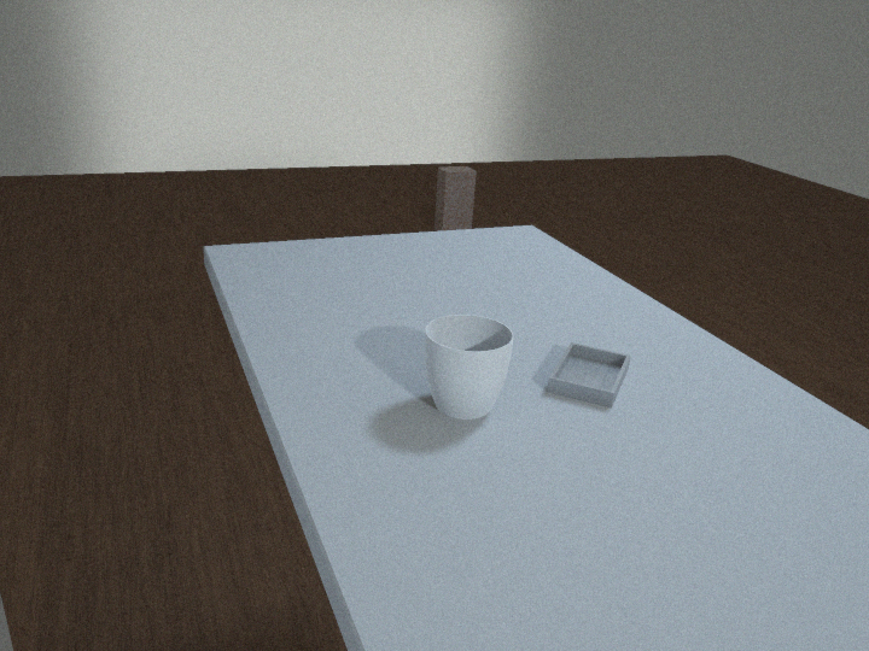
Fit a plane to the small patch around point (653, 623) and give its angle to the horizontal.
0°
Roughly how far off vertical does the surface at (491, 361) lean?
2°
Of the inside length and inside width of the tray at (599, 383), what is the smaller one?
6 cm
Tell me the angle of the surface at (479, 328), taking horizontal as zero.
88°
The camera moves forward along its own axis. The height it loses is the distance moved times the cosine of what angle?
66°
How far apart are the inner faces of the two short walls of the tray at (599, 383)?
8 cm
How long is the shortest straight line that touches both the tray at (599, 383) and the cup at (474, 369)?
6 cm
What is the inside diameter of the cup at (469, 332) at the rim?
8 cm
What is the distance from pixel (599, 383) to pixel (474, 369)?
17 cm
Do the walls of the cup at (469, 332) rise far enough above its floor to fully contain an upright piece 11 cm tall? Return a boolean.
False
